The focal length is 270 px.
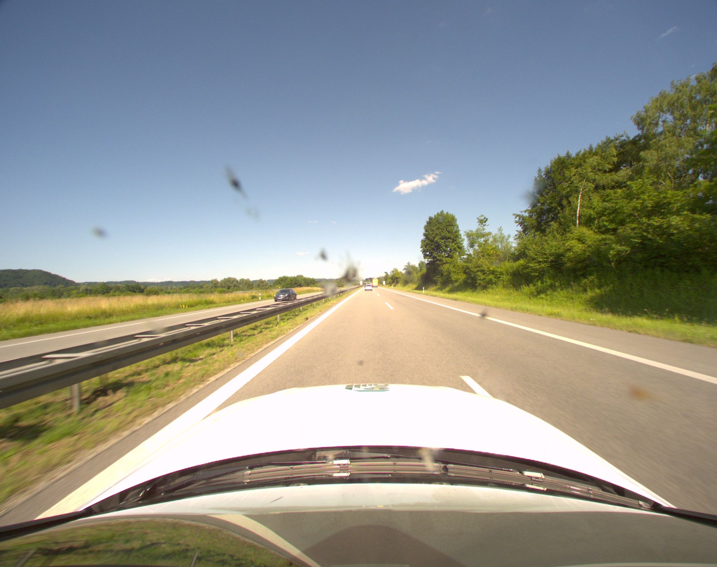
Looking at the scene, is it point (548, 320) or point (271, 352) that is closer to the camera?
point (271, 352)

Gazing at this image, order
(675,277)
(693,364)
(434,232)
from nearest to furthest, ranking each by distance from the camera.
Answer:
(693,364), (675,277), (434,232)

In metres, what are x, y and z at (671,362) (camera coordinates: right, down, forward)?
(5.60, 1.44, 4.88)

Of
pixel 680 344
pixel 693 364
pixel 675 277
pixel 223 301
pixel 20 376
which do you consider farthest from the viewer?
pixel 223 301

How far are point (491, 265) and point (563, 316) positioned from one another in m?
18.7

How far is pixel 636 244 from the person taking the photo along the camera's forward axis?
42.9 feet

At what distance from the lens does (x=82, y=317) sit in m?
18.5

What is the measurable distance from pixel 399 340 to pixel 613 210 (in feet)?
72.6

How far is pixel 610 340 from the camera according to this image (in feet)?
22.1

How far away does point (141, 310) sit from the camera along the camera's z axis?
23277 millimetres

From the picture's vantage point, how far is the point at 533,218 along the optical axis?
4435 centimetres

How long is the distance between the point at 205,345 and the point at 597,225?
2612 centimetres

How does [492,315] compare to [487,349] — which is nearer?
[487,349]

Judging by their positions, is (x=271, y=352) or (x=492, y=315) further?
(x=492, y=315)

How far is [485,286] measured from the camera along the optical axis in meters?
28.0

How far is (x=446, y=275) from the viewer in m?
41.2

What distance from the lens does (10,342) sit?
1040cm

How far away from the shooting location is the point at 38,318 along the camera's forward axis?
53.8 ft

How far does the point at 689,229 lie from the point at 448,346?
1338cm

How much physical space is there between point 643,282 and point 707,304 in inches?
124

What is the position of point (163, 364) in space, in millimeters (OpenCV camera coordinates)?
(-3988, 1623, 5340)

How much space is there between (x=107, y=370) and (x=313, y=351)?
11.3 feet

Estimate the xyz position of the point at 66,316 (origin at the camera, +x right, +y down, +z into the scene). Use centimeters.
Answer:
(-1973, 228, 1781)
